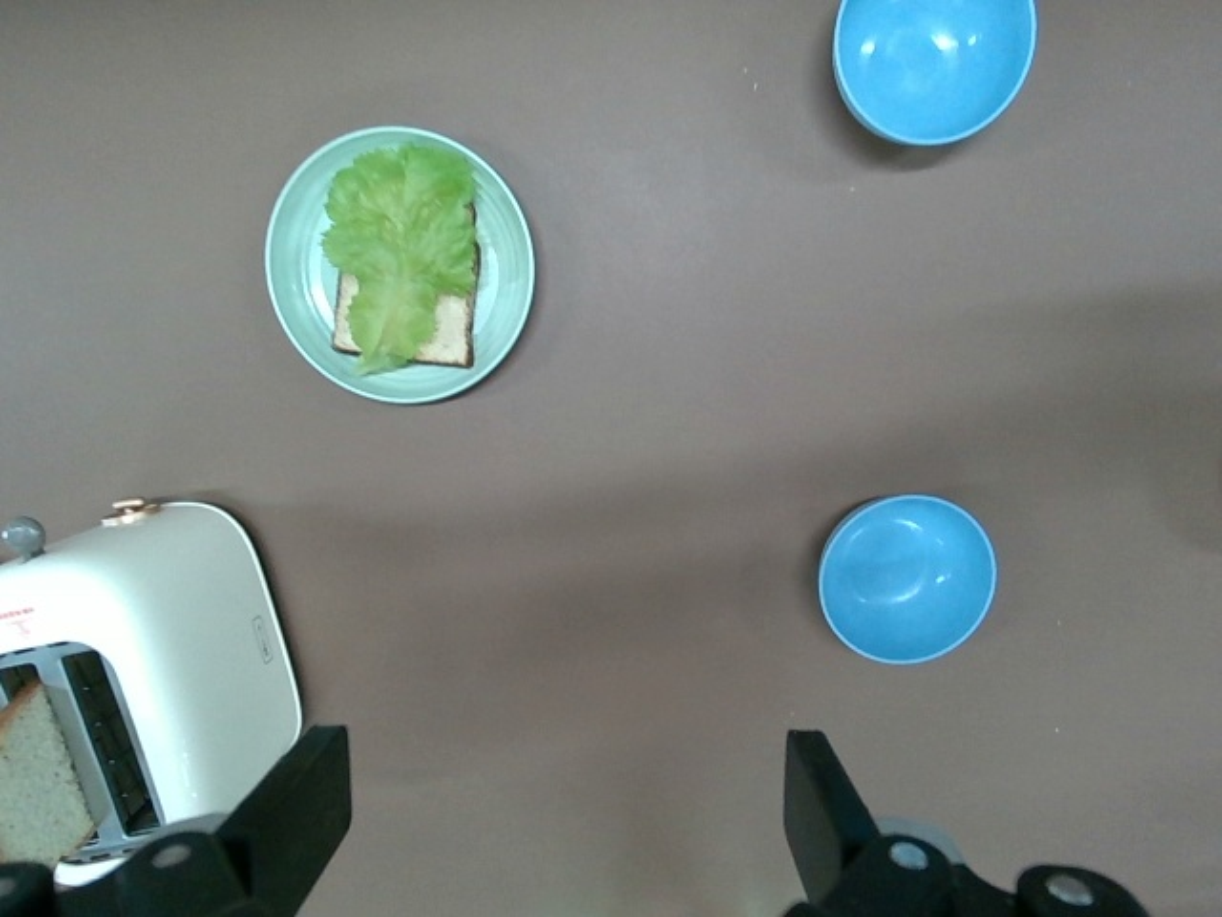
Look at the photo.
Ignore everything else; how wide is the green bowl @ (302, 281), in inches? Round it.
That'd be about 8 in.
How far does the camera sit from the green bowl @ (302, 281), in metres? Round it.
The green bowl @ (302, 281) sits about 0.55 m away.
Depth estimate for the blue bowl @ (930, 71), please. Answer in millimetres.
The blue bowl @ (930, 71) sits about 530 mm away.
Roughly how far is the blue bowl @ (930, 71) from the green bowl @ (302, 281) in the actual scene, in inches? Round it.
Around 19 in.
